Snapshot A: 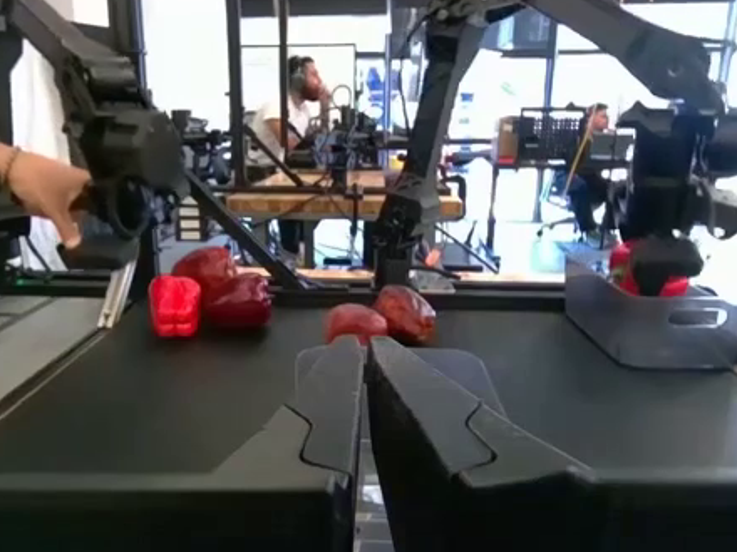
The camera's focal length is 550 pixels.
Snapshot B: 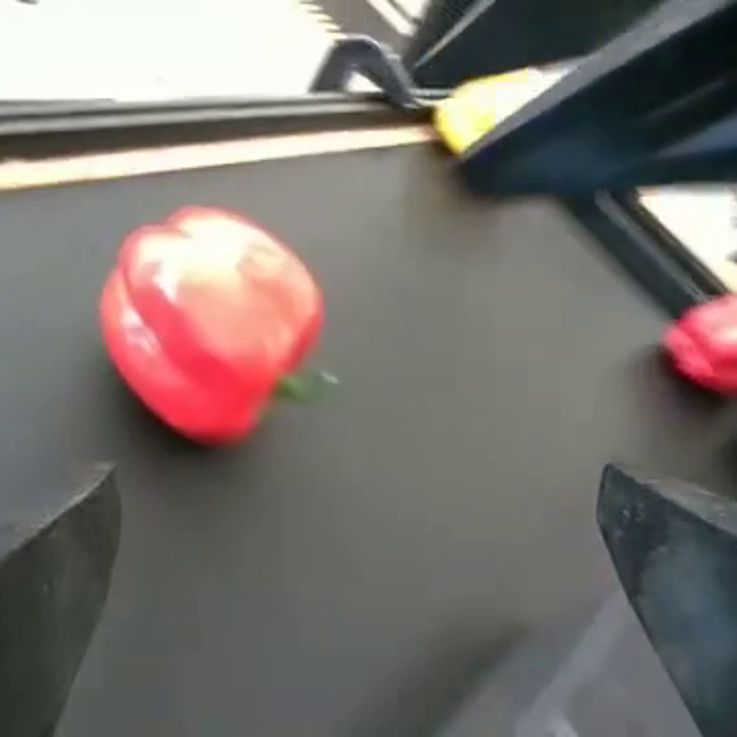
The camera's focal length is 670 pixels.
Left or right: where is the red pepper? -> left
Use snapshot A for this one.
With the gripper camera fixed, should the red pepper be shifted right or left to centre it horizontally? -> right
